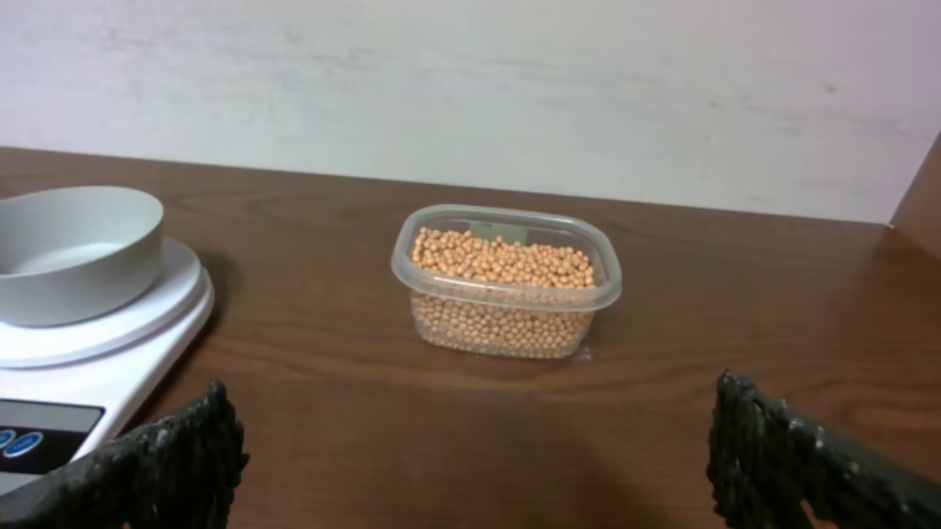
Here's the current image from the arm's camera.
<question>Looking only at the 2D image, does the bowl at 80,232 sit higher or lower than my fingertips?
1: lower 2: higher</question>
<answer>2</answer>
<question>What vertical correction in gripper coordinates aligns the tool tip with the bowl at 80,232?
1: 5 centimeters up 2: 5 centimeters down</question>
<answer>2</answer>
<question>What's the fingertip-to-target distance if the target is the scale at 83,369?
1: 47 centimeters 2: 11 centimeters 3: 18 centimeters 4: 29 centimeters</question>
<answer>4</answer>
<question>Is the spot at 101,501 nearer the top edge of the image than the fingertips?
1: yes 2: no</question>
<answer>2</answer>
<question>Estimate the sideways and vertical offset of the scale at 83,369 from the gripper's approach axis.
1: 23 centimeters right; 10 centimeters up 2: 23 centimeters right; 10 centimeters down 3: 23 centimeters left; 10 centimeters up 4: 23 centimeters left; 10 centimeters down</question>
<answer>4</answer>
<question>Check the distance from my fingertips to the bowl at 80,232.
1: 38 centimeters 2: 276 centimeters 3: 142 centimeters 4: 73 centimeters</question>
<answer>1</answer>
